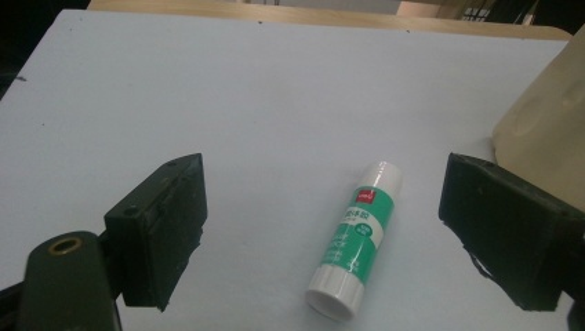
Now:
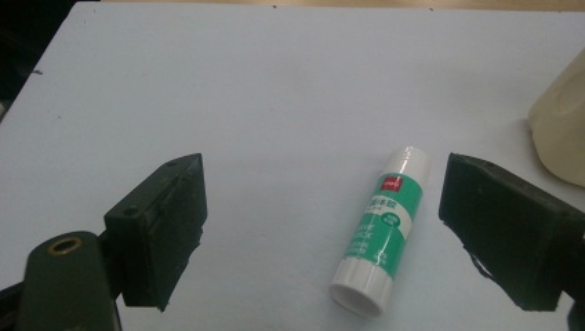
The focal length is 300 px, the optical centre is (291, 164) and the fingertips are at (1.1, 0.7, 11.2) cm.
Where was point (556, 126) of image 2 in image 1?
[514, 145]
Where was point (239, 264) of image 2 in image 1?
[221, 270]
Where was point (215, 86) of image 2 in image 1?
[201, 97]
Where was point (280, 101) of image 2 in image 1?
[263, 113]
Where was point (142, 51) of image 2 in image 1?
[129, 61]
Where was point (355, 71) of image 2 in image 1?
[334, 87]
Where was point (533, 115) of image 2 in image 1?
[496, 133]
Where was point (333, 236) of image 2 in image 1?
[310, 245]
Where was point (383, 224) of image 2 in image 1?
[356, 234]
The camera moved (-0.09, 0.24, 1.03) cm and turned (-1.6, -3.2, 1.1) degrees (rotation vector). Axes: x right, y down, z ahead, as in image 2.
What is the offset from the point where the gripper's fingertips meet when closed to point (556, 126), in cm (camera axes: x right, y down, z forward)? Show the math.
In image 1: (514, 145)
Lens distortion: small
With the camera's turn undone = (514, 145) rotated by (1.6, 3.2, -1.1) degrees = (541, 131)
Shift in x = 541 - 556 = -15 px
Pixels from centre = 541 - 291 = 250 px
Depth = (focal length * move right - pixels from centre * move ahead) / shift = (300 * (-0.09) - 250 * 1.03) / (-15) = (-27 - 257.5) / (-15) = -284.5 / (-15) = 19.0 cm
Right of the camera ≈ 17.0 cm
Down from the camera ≈ -2.5 cm
Offset = (right, down, depth) - fingertips = (17.0, -2.5, 19.0) - (1.1, 0.7, 11.2) = (15.9, -3.2, 7.8) cm
Would the fingertips close on that exact spot? no
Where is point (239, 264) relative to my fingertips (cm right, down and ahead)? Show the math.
In image 1: (221, 270)
Lens distortion: small
With the camera's turn undone = (221, 270) rotated by (1.6, 3.2, -1.1) degrees = (241, 261)
Shift in y = 261 - 264 = -3 px, too small to triangulate
Depth by eye ≈ 14.7 cm
Right of the camera = (x - centre x) * depth / focal length = (239 - 291) * 14.7 / 300 = -2.5 cm
Down from the camera = (y - centre y) * depth / focal length = (264 - 164) * 14.7 / 300 = 4.9 cm
Offset = (right, down, depth) - fingertips = (-2.5, 4.9, 14.7) - (1.1, 0.7, 11.2) = (-3.6, 4.2, 3.5) cm
Would the fingertips close on that exact spot? no
